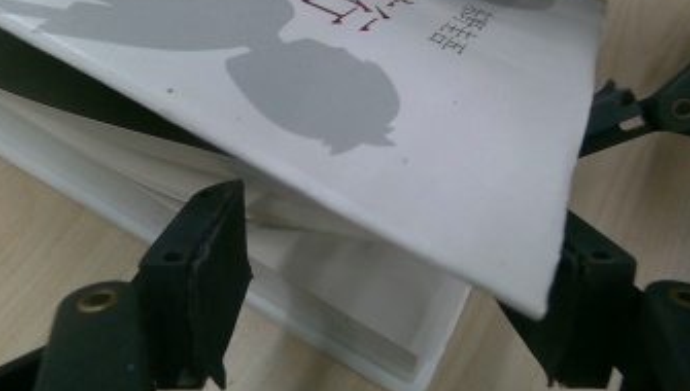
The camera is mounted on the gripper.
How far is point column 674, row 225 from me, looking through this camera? Roughly 16.5 centimeters
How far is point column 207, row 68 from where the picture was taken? Roughly 7.0 centimeters
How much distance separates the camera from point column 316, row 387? Roughly 13.9 centimeters
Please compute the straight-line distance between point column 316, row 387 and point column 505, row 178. Roughly 10.0 centimeters
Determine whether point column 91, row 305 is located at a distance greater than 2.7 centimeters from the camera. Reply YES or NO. YES
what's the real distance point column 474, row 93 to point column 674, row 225 Roughly 12.9 centimeters
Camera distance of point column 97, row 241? Roughly 15.4 centimeters
